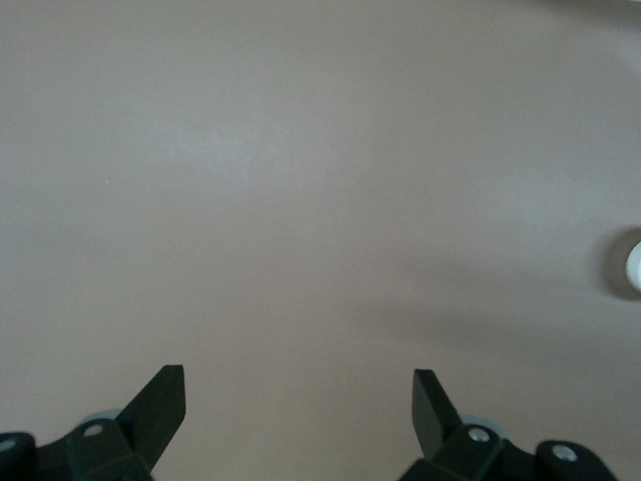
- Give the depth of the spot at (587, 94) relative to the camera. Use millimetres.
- 584 mm
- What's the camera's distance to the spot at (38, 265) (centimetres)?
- 67.7 cm
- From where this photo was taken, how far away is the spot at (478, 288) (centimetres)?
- 62.4 cm
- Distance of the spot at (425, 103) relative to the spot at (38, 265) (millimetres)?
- 711 mm
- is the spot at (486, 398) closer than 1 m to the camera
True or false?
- true
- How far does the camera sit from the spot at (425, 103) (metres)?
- 0.603 m
